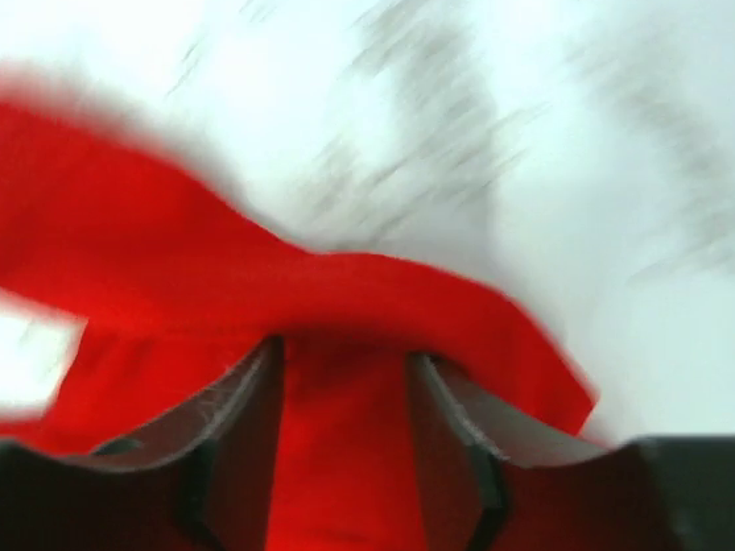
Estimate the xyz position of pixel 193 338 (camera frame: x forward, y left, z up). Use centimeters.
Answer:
(16.0, 5.5, -2.0)

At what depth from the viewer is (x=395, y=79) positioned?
157mm

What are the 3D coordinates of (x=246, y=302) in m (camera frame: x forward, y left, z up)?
(0.149, 0.035, -0.008)

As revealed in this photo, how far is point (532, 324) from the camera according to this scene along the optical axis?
155mm

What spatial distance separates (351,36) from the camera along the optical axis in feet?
0.515

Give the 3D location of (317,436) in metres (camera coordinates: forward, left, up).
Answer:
(0.160, 0.016, -0.050)

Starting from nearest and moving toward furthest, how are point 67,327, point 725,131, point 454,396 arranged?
1. point 454,396
2. point 725,131
3. point 67,327

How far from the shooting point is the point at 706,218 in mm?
152

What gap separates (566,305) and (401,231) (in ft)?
0.178

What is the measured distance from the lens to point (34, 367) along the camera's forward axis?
0.174 m

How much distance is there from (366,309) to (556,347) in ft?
0.198

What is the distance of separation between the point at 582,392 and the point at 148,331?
13.5cm

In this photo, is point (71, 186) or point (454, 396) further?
point (71, 186)

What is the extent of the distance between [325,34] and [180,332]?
10.3 centimetres

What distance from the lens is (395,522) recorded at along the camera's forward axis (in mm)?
159

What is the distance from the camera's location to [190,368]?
0.536ft

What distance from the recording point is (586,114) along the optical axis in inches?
6.02

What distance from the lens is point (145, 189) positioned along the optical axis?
0.159 m

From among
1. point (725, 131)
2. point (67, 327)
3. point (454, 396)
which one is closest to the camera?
point (454, 396)

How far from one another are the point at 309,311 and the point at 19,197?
103 mm

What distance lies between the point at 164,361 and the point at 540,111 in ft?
0.459

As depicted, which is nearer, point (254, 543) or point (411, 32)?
point (254, 543)

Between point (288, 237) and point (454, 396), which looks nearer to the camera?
point (454, 396)
